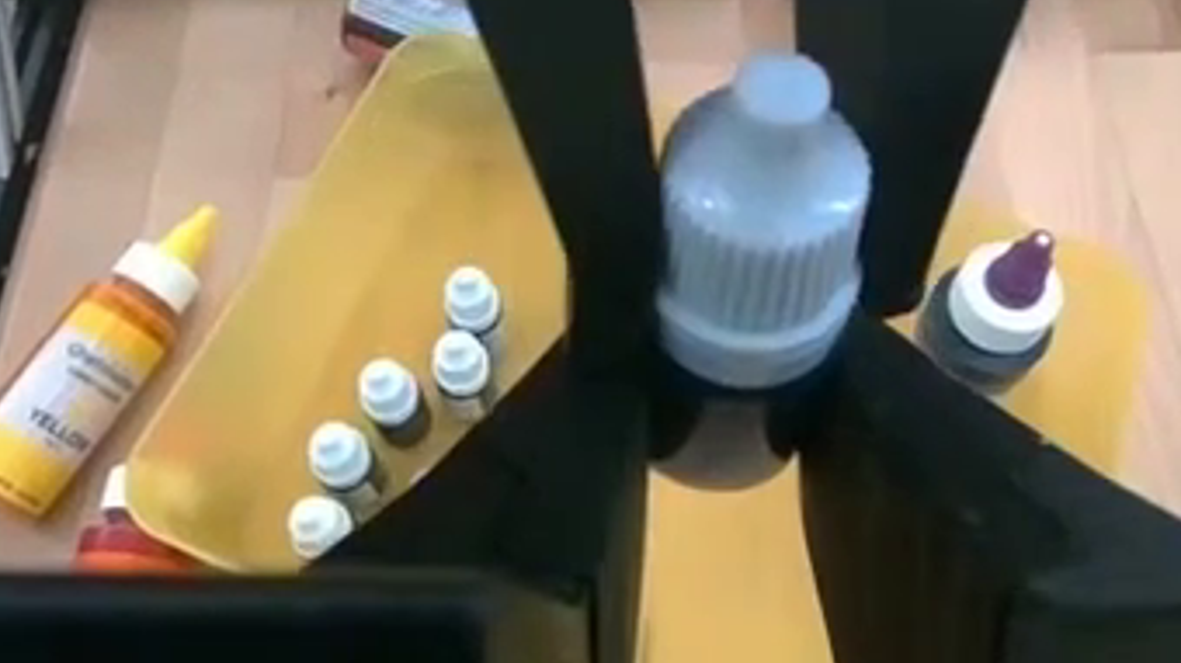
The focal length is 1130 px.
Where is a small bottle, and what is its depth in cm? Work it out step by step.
Location: (995, 307)
Edge pixels: (963, 268), (1044, 349)
Size in pixels = sqrt((1044 - 963)^2 + (349 - 268)^2) = 115 px
Physical size ≈ 3.0 cm
Distance = focal length * physical size / size in pixels = 1130 * 3.0 / 115 = 29.5 cm
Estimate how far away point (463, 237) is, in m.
0.415
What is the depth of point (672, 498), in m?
0.367
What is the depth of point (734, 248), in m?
0.080
